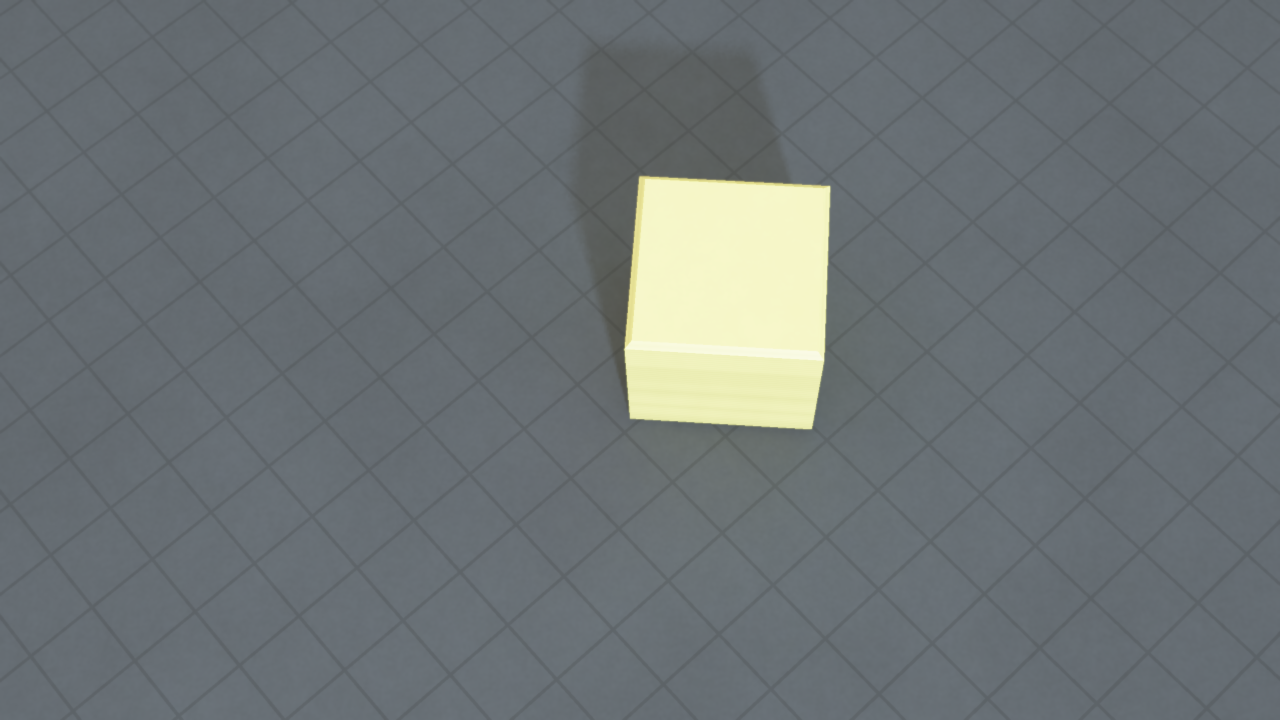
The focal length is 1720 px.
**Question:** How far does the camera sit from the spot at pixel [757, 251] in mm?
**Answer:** 240

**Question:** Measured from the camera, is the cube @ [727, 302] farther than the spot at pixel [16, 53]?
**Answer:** No

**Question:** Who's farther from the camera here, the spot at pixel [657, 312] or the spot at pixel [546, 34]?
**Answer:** spot at pixel [546, 34]

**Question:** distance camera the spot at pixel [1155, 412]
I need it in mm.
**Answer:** 258

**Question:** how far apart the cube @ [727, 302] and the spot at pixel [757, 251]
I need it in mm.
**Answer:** 9

